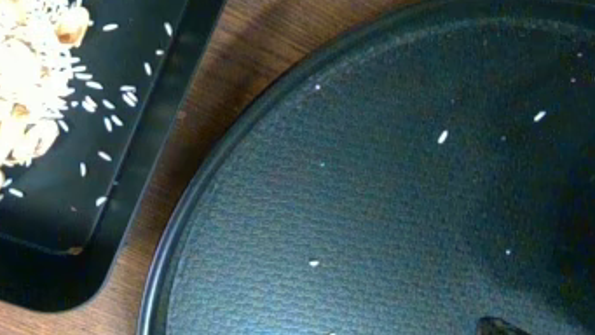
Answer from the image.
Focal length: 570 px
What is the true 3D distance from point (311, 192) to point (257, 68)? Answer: ~6.7 cm
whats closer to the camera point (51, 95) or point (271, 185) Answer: point (51, 95)
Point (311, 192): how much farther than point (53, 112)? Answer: ~4.5 cm
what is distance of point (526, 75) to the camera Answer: ~30.1 cm
